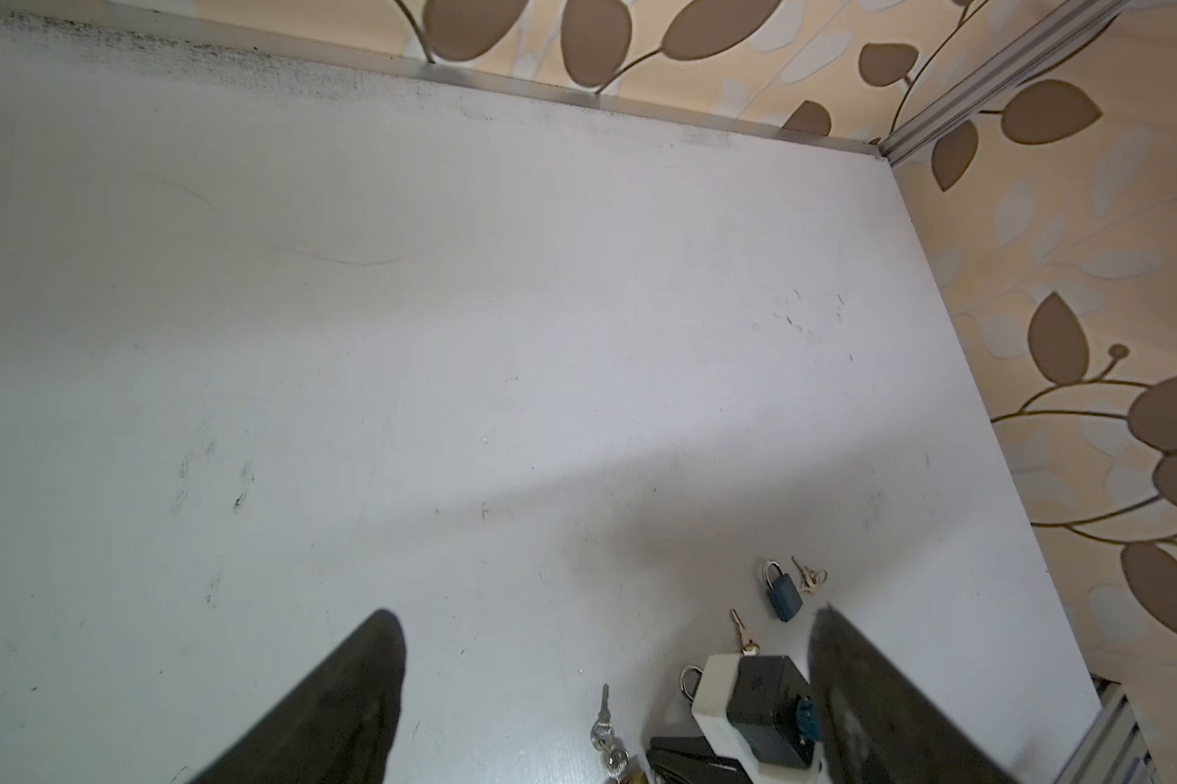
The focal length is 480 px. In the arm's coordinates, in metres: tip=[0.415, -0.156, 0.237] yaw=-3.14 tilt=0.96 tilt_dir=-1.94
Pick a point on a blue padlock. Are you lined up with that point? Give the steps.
Blue padlock: at (783, 595)
Spot straight below the gripper: (428, 607)
Offset right in the picture ~ 0.268 m
Offset up in the picture ~ 0.004 m
Picture right, in the arm's axes = (cos(yaw), sin(yaw)) = (cos(-3.14), sin(-3.14)) = (-1.000, -0.002)
Picture up, in the arm's axes = (-sin(yaw), cos(yaw)) = (0.002, -1.000)
Move = offset right * picture right + offset up * picture up = 0.268 * (-1.000, -0.002) + 0.004 * (0.002, -1.000) = (-0.268, -0.005) m
Target = tip + move = (0.415, -0.156) + (-0.268, -0.005) = (0.147, -0.161) m
Distance to move = sqrt((-0.268)**2 + (-0.005)**2) = 0.268 m
Lined up (within 0.02 m)? 0.268 >= 0.02, so no
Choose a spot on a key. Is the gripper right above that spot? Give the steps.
Key: at (745, 640)
Spot straight below the gripper: (428, 607)
Offset right in the picture ~ 0.235 m
Offset up in the picture ~ -0.025 m
Picture right, in the arm's axes = (cos(yaw), sin(yaw)) = (cos(-3.14), sin(-3.14)) = (-1.000, -0.002)
Picture up, in the arm's axes = (-sin(yaw), cos(yaw)) = (0.002, -1.000)
Move = offset right * picture right + offset up * picture up = 0.235 * (-1.000, -0.002) + (-0.025) * (0.002, -1.000) = (-0.235, 0.025) m
Target = tip + move = (0.415, -0.156) + (-0.235, 0.025) = (0.180, -0.131) m
Distance to move = sqrt((-0.235)**2 + 0.025**2) = 0.236 m
Lined up (within 0.02 m)? 0.236 >= 0.02, so no
